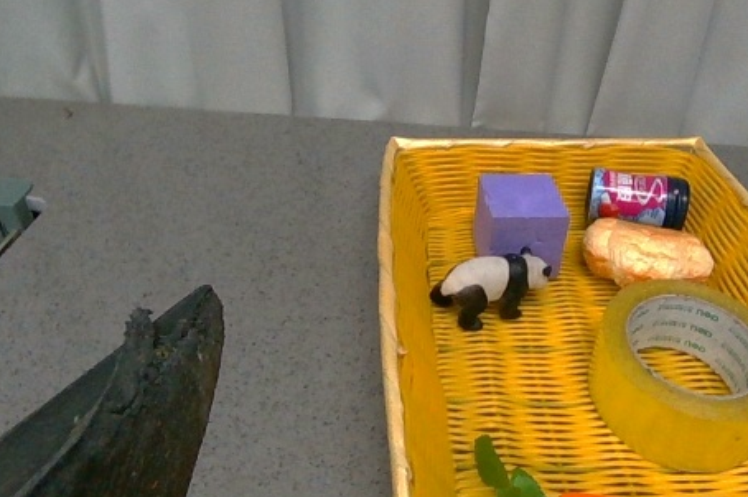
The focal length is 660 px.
For the fingers to line up with the tape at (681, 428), the hand should shift 12.9 cm to the right.
Relative to the jaws, the side-to-side position of the bread roll is 13.2 cm to the right.
The side of the gripper that the yellow basket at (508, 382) is on is the right.
Measured along the approach axis, the fingertips are short of the tape by 16.7 cm.
Measured in the wrist cam image, the yellow basket's vertical distance from the end effector's aim line is 26.0 cm down.
